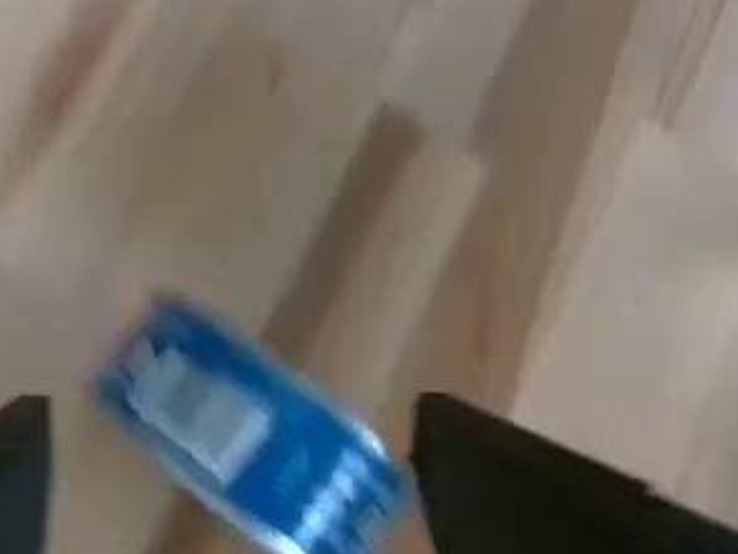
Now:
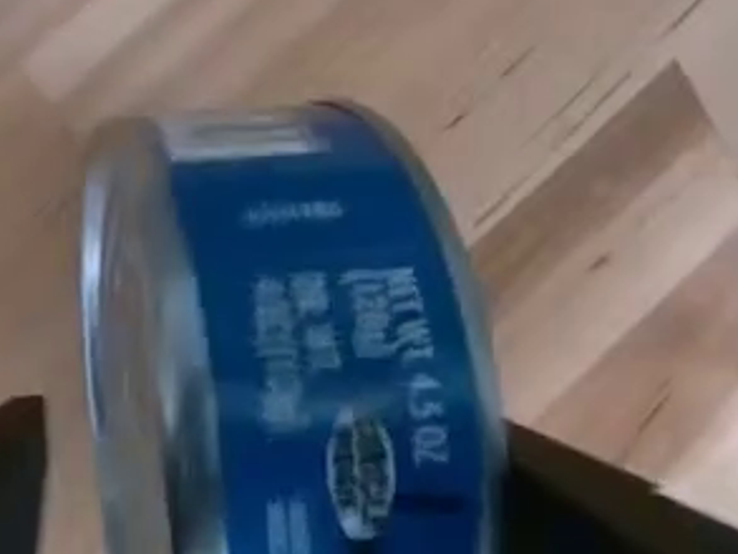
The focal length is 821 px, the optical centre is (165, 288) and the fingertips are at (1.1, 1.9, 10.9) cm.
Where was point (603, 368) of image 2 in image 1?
[420, 332]
